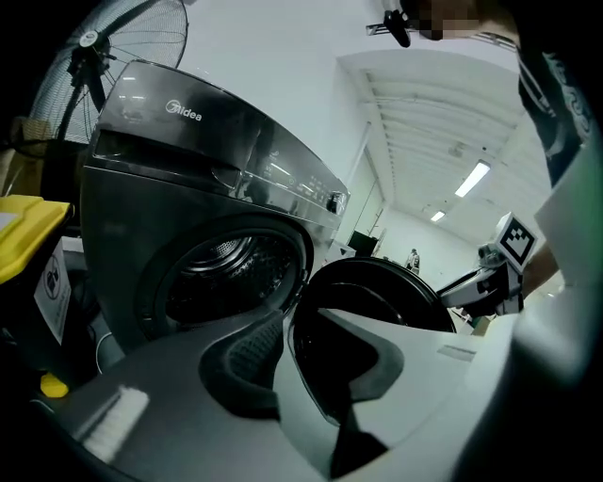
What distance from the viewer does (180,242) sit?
0.162m

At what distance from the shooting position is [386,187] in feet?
13.119

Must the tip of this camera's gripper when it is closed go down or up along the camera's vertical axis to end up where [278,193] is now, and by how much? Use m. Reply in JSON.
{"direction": "up", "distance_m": 0.136}

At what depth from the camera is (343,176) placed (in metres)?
1.822

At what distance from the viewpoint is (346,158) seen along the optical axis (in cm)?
168.8

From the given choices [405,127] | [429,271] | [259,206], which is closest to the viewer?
[259,206]

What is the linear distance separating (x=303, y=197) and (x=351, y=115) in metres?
1.931

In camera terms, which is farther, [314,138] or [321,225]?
[314,138]

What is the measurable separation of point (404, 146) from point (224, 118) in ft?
10.701

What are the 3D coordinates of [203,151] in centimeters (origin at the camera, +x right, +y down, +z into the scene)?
(-11.9, -10.9, 13.5)

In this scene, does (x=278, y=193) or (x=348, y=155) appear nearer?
(x=278, y=193)

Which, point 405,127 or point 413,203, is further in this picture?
point 413,203

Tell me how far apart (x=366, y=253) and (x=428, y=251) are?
4277mm

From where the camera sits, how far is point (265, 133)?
17.4 cm

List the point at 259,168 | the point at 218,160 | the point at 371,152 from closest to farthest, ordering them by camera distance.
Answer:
the point at 218,160 → the point at 259,168 → the point at 371,152

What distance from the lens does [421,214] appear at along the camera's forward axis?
172.19 inches

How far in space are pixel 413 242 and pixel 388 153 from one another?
358.6 centimetres

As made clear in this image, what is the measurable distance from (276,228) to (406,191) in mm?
5128

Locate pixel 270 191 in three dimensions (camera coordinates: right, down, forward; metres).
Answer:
(-0.050, -0.081, 0.223)

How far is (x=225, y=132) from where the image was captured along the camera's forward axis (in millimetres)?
141

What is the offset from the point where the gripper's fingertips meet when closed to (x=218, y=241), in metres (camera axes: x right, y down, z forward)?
(-0.141, -0.053, 0.097)

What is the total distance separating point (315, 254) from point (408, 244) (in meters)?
5.710

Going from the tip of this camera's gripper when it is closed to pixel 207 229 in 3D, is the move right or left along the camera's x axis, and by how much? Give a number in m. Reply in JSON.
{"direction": "left", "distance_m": 0.144}

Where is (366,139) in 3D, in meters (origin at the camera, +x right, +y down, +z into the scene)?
(0.997, -1.551, 1.789)

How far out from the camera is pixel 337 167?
1.624m

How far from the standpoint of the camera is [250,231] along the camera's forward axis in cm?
23.7

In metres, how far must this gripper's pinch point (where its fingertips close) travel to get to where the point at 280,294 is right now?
0.365
